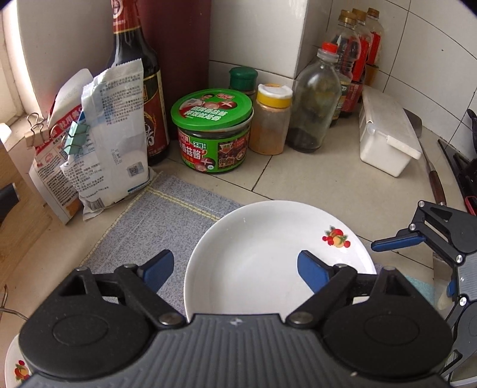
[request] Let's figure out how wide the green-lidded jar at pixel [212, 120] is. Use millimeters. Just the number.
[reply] 90
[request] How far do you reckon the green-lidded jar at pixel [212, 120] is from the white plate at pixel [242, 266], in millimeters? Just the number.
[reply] 159
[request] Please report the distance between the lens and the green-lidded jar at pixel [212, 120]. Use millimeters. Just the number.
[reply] 236
